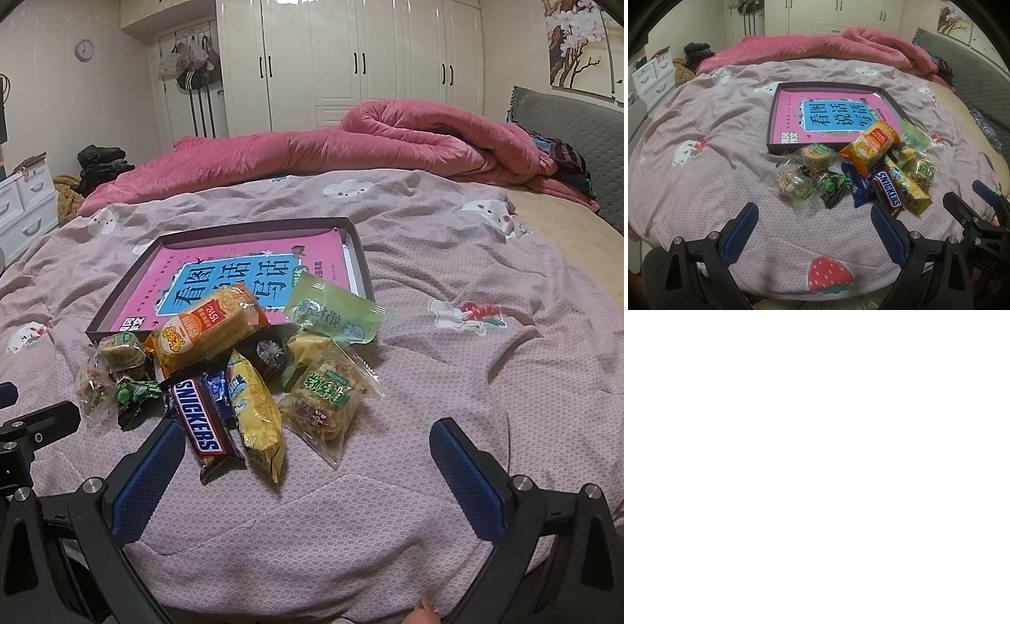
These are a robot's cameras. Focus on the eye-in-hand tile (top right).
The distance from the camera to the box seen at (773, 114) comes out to 27.4 cm.
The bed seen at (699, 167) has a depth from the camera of 20.1 cm.
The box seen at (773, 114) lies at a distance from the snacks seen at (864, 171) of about 20.2 cm.
